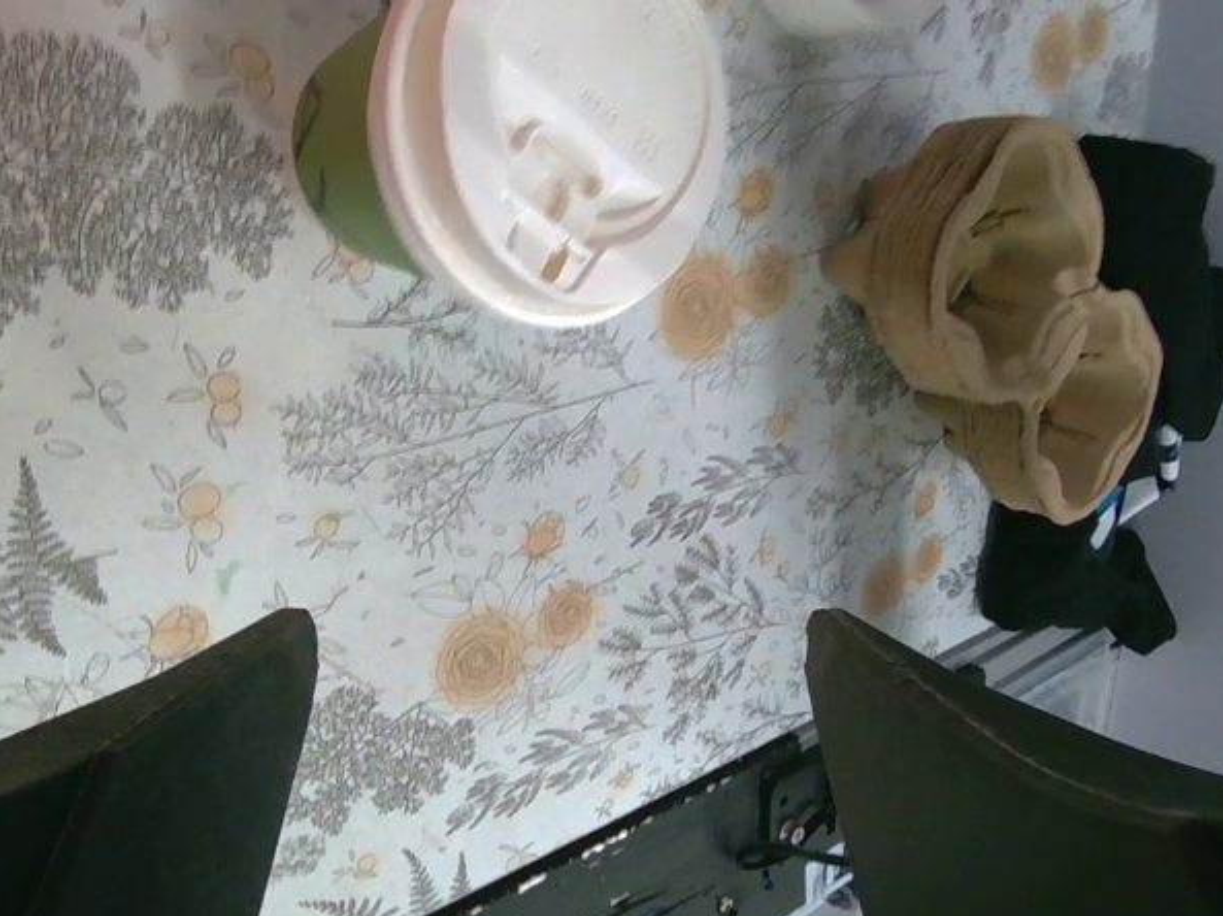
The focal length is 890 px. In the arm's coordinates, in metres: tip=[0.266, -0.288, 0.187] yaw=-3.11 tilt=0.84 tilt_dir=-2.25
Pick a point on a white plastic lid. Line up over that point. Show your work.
White plastic lid: at (545, 102)
Spot straight below the gripper: (252, 446)
Gap right in the picture ≈ 0.033 m
Gap up in the picture ≈ 0.090 m
Picture right, in the arm's axes = (cos(yaw), sin(yaw)) = (cos(-3.11), sin(-3.11)) = (-1.000, -0.032)
Picture up, in the arm's axes = (-sin(yaw), cos(yaw)) = (0.032, -1.000)
Move = gap right × picture right + gap up × picture up = 0.033 × (-1.000, -0.032) + 0.090 × (0.032, -1.000) = (-0.030, -0.091) m
Target = tip + move = (0.266, -0.288) + (-0.030, -0.091) = (0.236, -0.379) m
Length of the move = √((-0.030)² + (-0.091)²) = 0.096 m
Lined up before the move (within 0.02 m)? 0.096 ≥ 0.02, so no
